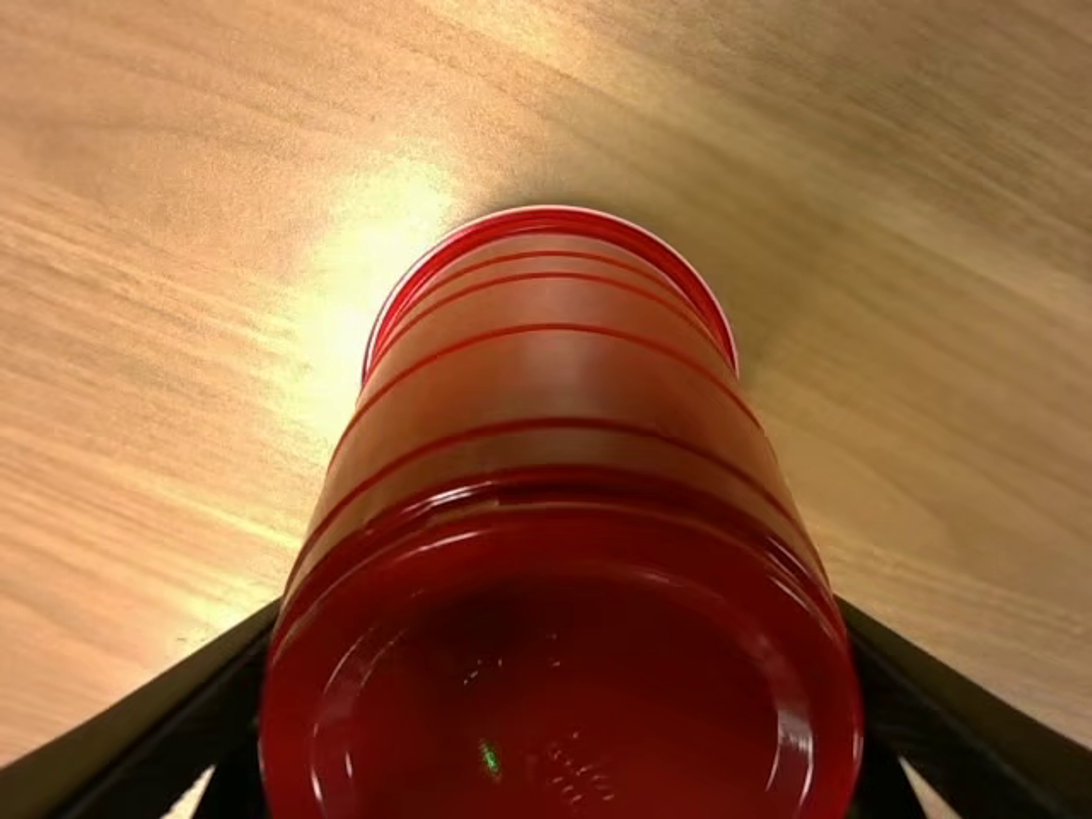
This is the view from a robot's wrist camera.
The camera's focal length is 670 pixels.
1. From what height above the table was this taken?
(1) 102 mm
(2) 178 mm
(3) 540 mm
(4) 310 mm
(2) 178 mm
